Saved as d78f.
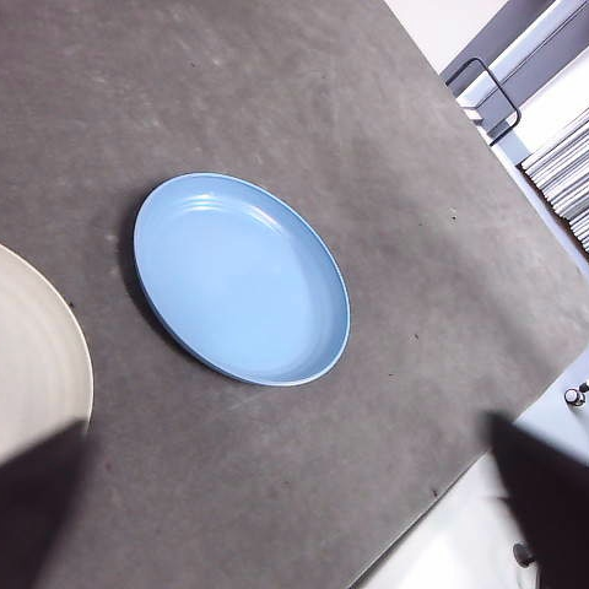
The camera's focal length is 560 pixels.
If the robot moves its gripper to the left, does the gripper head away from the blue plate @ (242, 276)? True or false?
false
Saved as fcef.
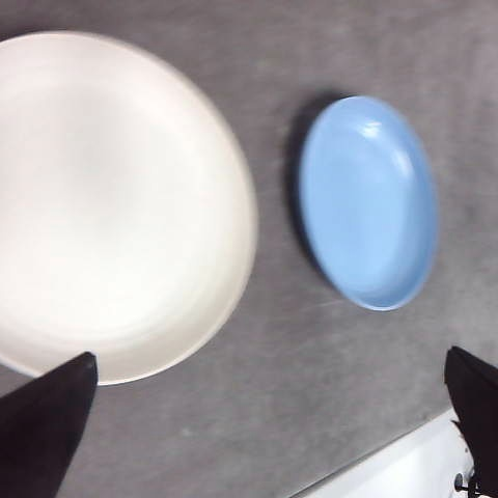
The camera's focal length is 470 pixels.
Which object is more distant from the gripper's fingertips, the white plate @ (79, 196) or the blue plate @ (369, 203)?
the blue plate
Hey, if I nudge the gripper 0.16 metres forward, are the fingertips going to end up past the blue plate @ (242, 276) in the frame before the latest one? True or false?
false
